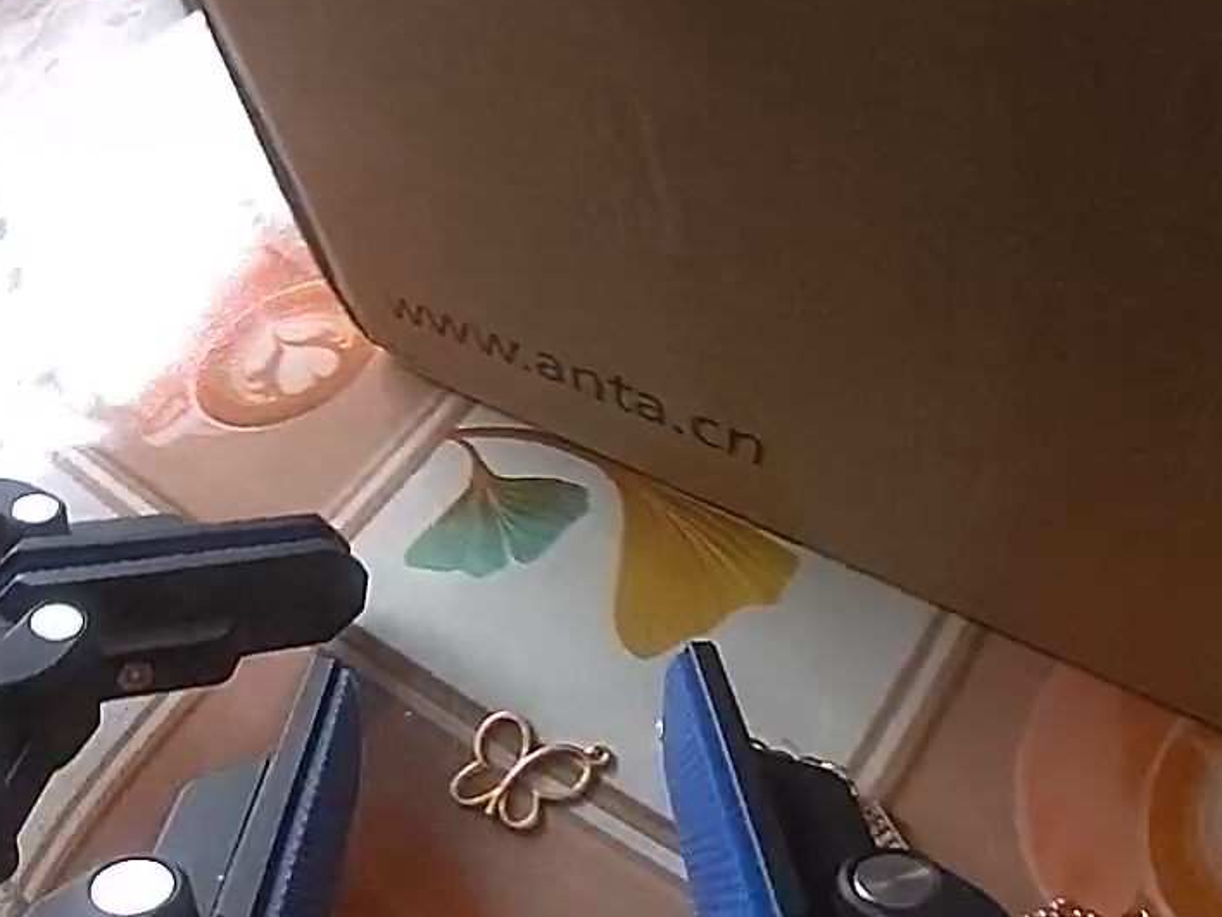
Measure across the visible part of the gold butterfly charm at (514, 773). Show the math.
Actual span ≈ 1.8 cm
Edge pixels: (468, 757), (586, 799)
Apparent span = √((586 - 468)² + (799 - 757)²) = 125 px
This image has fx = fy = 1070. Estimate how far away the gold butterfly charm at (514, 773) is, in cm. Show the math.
Depth = focal length · actual span / apparent span = 1070 · 1.8 / 125 = 15.4 cm
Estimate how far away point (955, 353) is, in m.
0.103
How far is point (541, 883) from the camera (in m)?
0.135
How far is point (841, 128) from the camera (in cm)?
9.0
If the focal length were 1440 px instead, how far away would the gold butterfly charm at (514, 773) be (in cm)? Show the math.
Depth = focal length · actual span / apparent span = 1440 · 1.8 / 125 = 20.7 cm
